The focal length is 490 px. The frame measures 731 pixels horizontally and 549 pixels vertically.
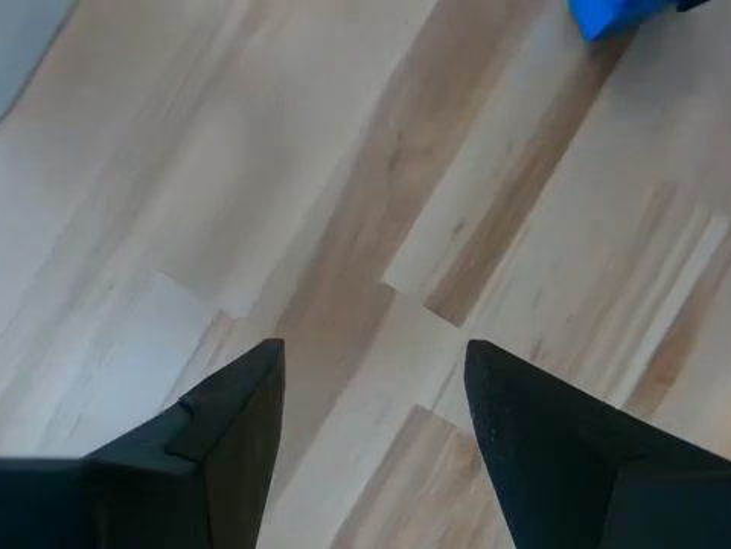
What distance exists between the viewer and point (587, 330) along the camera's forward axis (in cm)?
23.6

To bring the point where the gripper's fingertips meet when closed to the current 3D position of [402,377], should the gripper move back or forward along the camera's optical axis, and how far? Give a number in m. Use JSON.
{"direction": "forward", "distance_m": 0.117}

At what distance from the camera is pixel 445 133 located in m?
0.226

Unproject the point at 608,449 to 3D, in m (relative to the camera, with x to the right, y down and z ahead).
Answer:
(0.031, 0.022, 0.064)

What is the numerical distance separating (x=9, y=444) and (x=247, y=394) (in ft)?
0.652

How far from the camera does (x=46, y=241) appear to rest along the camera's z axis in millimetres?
208

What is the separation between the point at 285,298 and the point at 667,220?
0.599ft

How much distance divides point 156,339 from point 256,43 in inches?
5.45

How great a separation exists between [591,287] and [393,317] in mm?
94

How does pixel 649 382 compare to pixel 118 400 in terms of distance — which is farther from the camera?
pixel 649 382

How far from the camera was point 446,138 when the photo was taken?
22.6 cm

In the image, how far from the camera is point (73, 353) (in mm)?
210

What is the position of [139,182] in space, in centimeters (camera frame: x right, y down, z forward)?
(-10.0, -4.1, 21.2)

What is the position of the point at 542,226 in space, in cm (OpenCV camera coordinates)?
(8.1, -2.2, 23.2)

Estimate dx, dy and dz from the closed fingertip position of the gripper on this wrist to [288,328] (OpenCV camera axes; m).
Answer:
(-0.039, 0.004, 0.110)

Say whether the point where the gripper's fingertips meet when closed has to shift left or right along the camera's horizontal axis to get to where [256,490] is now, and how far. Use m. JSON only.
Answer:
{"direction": "left", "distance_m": 0.022}

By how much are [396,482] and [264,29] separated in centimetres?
21.3

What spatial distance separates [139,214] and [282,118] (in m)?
0.076

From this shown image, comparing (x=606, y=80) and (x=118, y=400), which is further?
(x=606, y=80)

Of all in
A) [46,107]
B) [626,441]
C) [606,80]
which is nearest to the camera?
[626,441]

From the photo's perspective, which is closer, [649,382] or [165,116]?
[165,116]

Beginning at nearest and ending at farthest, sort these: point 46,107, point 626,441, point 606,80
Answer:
point 626,441 < point 46,107 < point 606,80

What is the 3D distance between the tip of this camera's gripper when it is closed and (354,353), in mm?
115

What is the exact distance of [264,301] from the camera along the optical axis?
0.219 metres

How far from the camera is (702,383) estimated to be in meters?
0.242

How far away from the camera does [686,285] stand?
240 millimetres

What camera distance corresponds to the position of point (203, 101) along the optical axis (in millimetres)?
214
